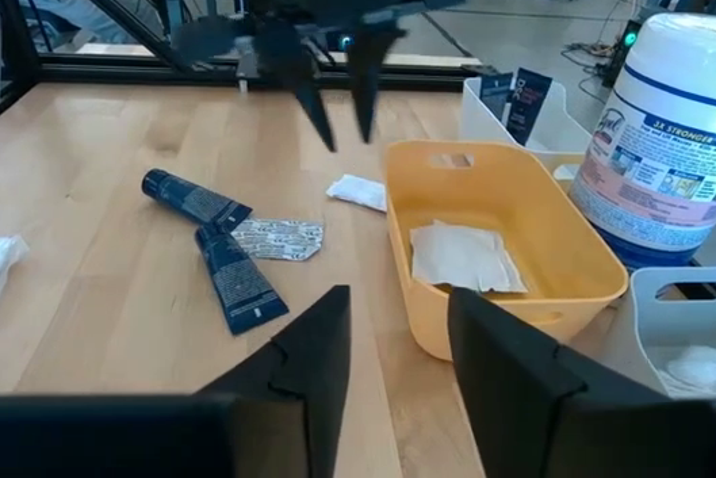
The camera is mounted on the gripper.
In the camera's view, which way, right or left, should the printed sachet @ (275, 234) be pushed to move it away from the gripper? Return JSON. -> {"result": "left"}
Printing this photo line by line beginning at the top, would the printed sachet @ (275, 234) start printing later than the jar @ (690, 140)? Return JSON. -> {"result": "yes"}
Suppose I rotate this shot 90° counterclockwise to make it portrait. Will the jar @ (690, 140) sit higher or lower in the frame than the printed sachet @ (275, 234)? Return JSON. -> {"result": "higher"}
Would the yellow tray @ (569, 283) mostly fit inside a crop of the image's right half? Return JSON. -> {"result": "yes"}
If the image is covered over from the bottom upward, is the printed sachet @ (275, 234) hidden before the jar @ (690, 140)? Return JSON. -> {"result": "yes"}
